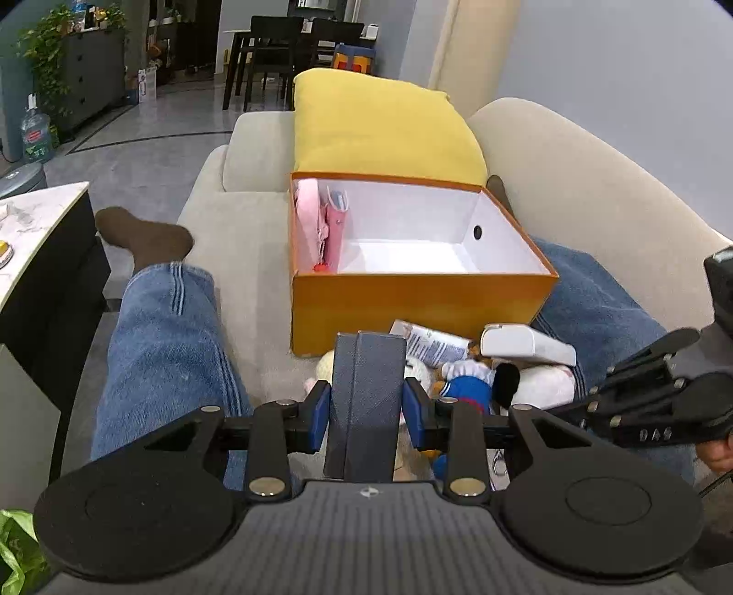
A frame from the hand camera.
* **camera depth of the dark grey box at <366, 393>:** 13.4 cm
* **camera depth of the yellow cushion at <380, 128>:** 60.4 cm
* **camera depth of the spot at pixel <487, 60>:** 164.7 cm
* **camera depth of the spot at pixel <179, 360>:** 23.6 cm
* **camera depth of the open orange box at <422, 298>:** 32.5 cm
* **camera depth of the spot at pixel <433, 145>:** 62.9 cm
